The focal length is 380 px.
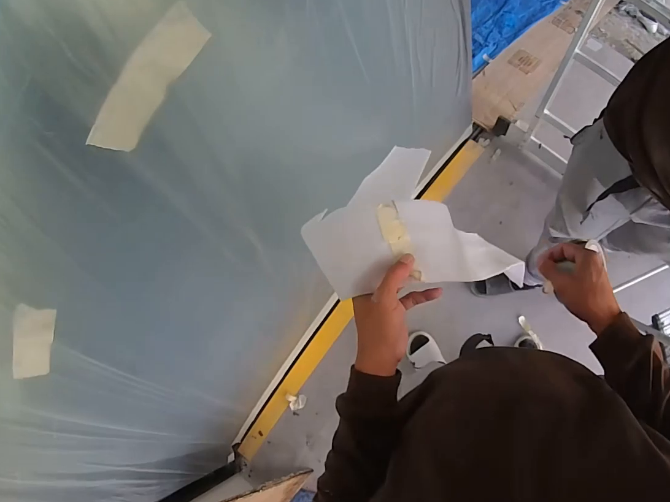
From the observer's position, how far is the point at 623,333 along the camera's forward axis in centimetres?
30.8

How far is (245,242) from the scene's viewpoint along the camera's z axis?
76.1 cm

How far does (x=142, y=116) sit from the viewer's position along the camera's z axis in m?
0.41

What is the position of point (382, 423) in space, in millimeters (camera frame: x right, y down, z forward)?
(48, 195, 393)

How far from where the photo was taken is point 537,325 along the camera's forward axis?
117.1 cm

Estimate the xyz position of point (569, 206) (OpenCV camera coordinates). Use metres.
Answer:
(0.509, -0.116, 0.719)

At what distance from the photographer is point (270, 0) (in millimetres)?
428

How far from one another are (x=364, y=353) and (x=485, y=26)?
1.74m

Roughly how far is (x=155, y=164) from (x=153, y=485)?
99.9 cm

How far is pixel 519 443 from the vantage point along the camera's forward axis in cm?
22.7

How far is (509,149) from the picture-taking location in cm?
131.0

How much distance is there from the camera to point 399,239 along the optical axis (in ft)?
1.37

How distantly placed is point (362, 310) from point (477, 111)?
1.32 meters

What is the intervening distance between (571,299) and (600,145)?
0.35 m

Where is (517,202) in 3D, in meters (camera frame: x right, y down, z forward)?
(0.669, -0.200, 1.285)

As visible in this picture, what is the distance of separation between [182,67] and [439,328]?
3.777ft

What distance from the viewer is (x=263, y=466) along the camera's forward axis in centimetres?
146.8
